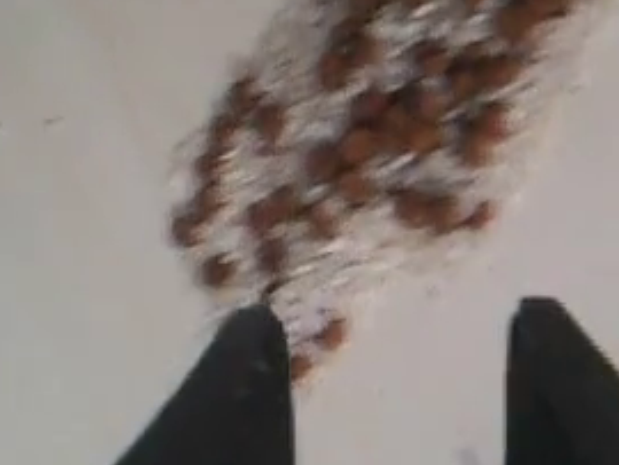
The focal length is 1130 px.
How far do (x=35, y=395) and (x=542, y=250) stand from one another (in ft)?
0.437

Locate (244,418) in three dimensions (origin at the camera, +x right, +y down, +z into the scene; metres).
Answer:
(-0.005, 0.015, 0.095)

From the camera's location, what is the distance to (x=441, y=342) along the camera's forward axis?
0.731 ft

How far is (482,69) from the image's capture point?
0.213m

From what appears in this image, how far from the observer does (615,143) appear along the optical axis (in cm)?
20.5

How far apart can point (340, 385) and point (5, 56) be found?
0.133 m

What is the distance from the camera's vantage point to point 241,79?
0.251 metres

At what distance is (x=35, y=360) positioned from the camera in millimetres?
283

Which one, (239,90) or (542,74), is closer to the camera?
(542,74)

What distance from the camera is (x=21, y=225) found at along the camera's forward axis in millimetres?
290

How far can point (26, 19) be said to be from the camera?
0.972ft

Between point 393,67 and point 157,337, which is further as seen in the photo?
point 157,337

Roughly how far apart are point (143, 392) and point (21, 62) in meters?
0.094

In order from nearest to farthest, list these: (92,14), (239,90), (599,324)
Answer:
(599,324) → (239,90) → (92,14)

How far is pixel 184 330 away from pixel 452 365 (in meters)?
0.066

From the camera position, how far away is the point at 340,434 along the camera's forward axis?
0.234m

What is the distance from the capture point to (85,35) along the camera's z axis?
283 millimetres

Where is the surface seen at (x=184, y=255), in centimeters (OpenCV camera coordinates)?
(-2.8, 0.5, 25.9)

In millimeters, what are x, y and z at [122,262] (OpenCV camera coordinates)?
(-43, 6, 270)

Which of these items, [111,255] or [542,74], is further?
[111,255]

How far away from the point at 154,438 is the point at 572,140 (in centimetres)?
13.5

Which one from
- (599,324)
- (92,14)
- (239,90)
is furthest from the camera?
(92,14)
